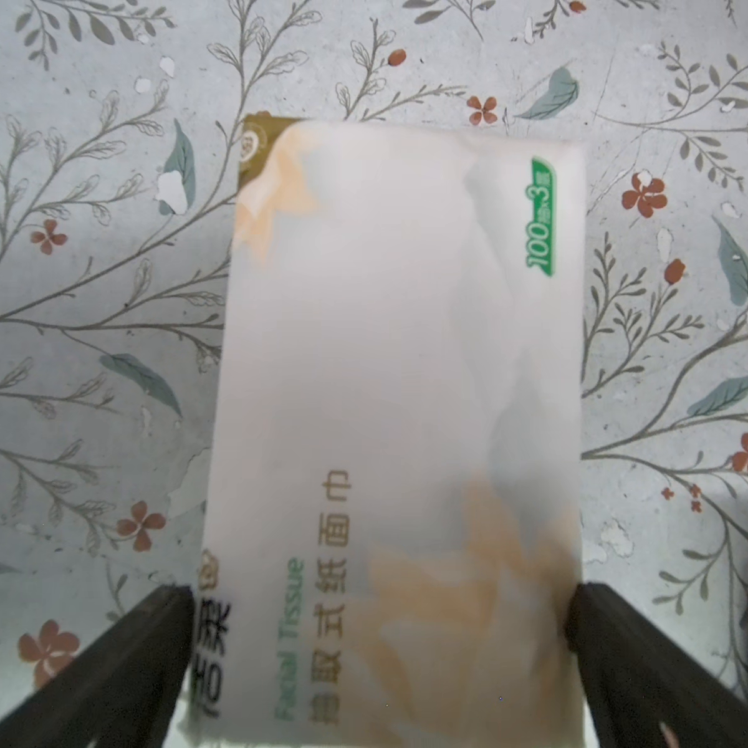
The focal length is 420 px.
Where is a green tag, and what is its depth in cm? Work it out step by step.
Location: (540, 229)
Opposite edges: (539, 268), (541, 159)
Size in the image = √((541 - 539)² + (268 - 159)²) = 109 px
Actual size ≈ 2.4 cm
Distance from the camera = focal length × actual size / size in the image = 420 × 2.4 / 109 = 9.2 cm
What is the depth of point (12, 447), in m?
0.141
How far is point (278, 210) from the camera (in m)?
0.095
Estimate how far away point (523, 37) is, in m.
0.161
